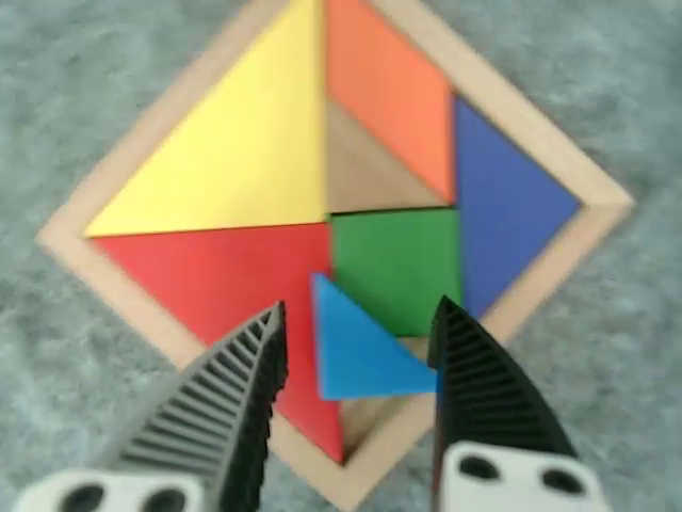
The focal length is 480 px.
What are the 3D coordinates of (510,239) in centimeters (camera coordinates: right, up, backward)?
(4.9, 0.3, -13.1)

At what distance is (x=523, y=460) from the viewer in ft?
0.24

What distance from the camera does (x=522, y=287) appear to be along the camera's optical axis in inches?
5.17

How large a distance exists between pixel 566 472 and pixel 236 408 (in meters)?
0.06

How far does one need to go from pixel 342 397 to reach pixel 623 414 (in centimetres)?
8.0

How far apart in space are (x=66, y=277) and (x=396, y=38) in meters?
0.12

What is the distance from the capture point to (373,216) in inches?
5.12

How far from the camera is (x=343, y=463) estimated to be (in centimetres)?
13.4

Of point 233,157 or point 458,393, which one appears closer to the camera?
point 458,393

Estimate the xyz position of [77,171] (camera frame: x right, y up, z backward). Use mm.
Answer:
(-73, 23, -140)

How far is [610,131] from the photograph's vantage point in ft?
0.44

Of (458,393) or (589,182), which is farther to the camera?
(589,182)

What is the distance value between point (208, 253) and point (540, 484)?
93mm

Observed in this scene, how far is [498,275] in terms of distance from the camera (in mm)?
131

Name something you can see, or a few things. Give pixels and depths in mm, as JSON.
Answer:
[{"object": "light blue triangle", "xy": [362, 353], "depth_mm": 129}, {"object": "green square", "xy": [394, 261], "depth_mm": 131}, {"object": "small tan triangle", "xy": [362, 172], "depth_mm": 131}, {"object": "dark blue triangle", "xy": [506, 196], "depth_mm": 130}, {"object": "square wooden tray", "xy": [64, 236], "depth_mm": 132}, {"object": "large yellow triangle", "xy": [236, 149], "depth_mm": 130}]

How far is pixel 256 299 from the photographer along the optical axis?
132 millimetres

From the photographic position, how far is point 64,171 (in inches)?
5.52
